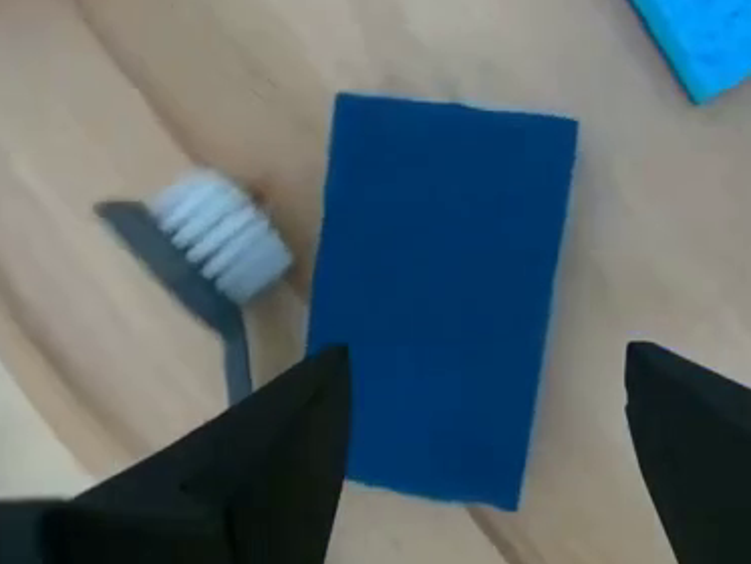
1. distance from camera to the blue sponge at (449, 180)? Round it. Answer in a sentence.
The depth of the blue sponge at (449, 180) is 17cm.
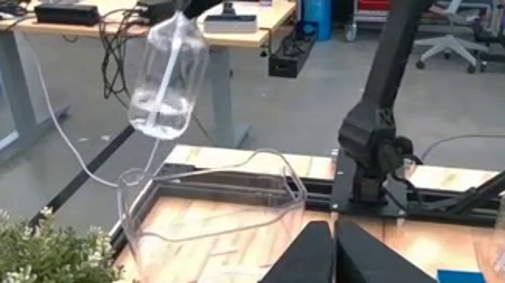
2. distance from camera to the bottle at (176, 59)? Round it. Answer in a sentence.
The depth of the bottle at (176, 59) is 55cm.
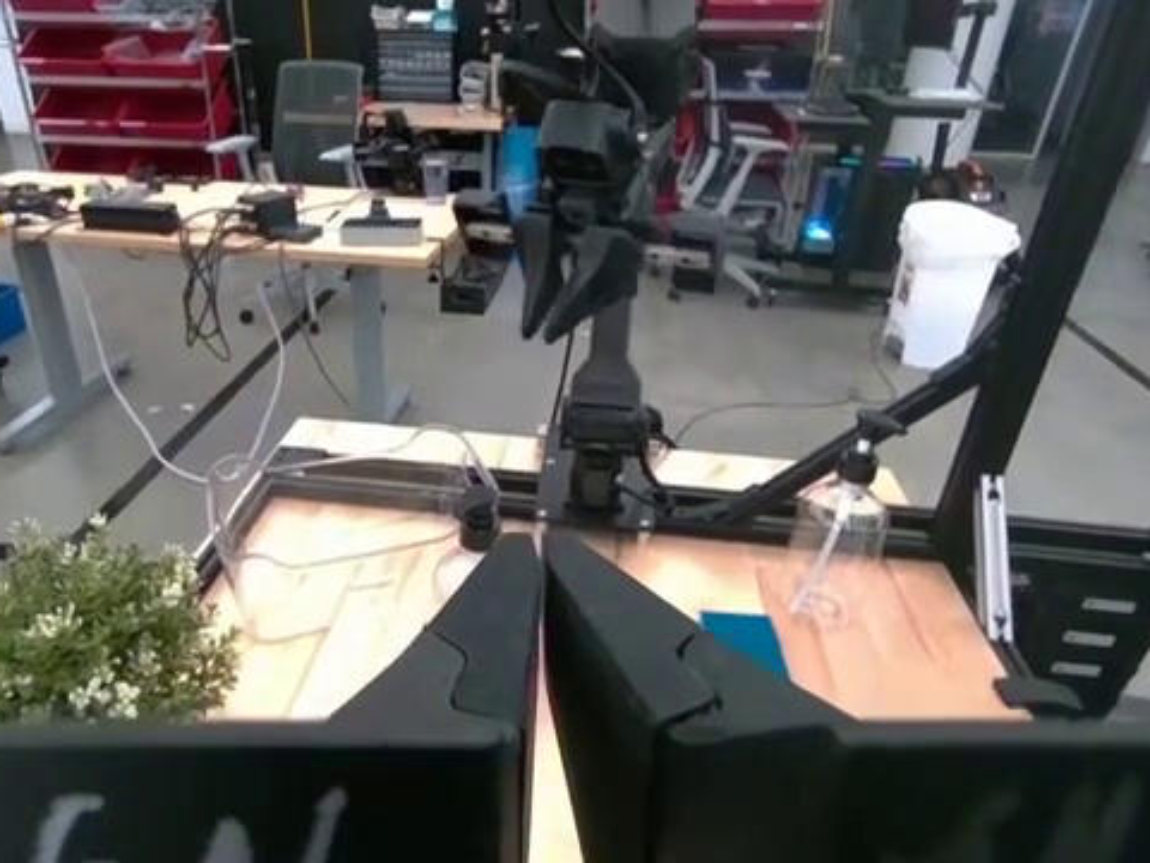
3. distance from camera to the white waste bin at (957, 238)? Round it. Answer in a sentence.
The depth of the white waste bin at (957, 238) is 298cm.
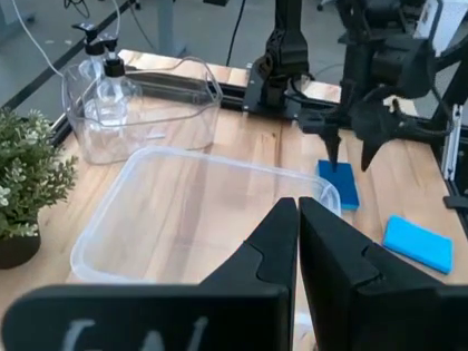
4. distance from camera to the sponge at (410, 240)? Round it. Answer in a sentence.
The depth of the sponge at (410, 240) is 57cm.
